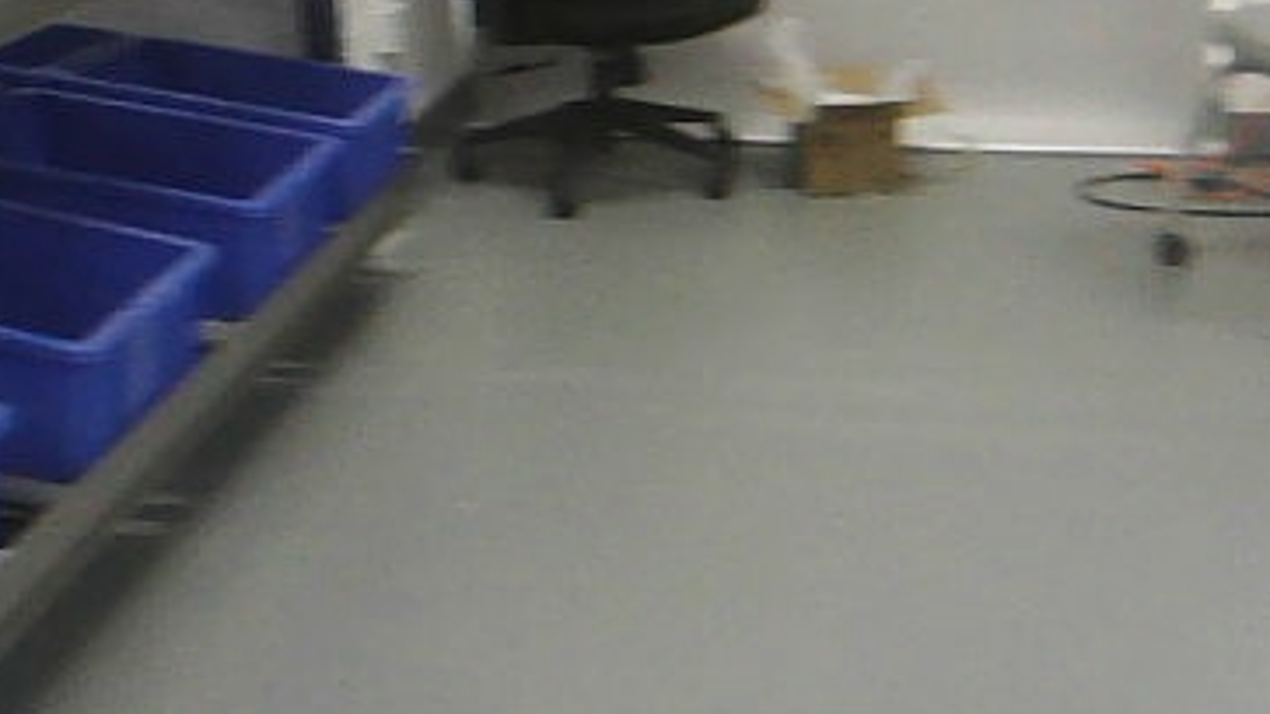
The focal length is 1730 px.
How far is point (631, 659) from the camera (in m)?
1.922
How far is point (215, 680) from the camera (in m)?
1.865
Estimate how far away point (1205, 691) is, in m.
1.829
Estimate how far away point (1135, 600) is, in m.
1.960
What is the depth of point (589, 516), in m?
2.187
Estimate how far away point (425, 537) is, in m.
2.195
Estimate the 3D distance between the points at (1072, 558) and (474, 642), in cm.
70.5
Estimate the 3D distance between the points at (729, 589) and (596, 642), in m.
0.183
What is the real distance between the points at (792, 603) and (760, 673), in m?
0.192
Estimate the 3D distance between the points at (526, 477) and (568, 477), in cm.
5.7
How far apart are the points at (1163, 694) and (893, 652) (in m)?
0.294
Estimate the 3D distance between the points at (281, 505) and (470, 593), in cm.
38.7
